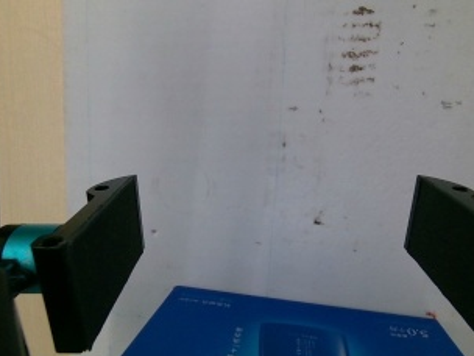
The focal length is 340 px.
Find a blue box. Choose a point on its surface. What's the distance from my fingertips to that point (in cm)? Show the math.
Where the fingertips would meet: at (273, 210), depth ≈ 11.4 cm
Blue box: at (289, 334), depth ≈ 26.4 cm
Ahead = object depth - fingertip depth = 26.4 - 11.4 = 15.0 cm
Right of the fingertips ≈ 2.5 cm
Down from the fingertips ≈ 10.8 cm
Total distance = √(ahead² + right² + down²) = √(15.0² + 2.5² + 10.8²) = 18.7 cm
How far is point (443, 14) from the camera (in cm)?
26.6
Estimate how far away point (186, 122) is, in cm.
30.5
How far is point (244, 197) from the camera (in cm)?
30.9
